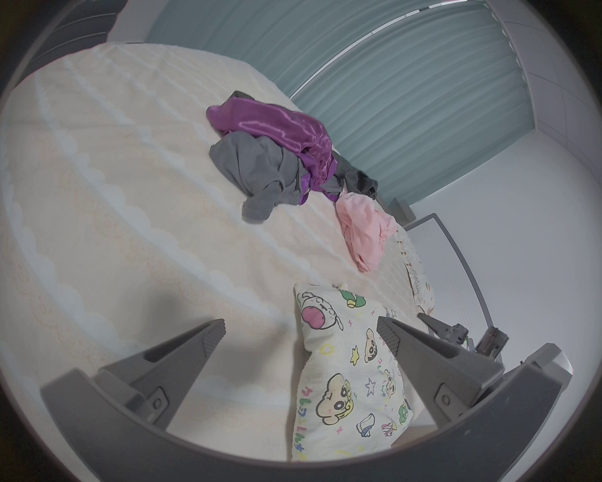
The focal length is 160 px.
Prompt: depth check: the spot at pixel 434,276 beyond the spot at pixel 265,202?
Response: Yes.

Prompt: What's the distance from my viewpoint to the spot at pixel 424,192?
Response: Approximately 1505 millimeters.

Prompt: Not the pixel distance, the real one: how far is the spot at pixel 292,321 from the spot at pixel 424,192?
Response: Approximately 2046 millimeters.

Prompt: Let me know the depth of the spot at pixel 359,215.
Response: Approximately 350 millimeters.

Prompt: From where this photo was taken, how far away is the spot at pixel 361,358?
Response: Approximately 158 millimeters.

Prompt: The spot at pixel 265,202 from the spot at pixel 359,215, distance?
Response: Approximately 251 millimeters.

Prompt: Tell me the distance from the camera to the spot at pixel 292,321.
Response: Approximately 163 millimeters.

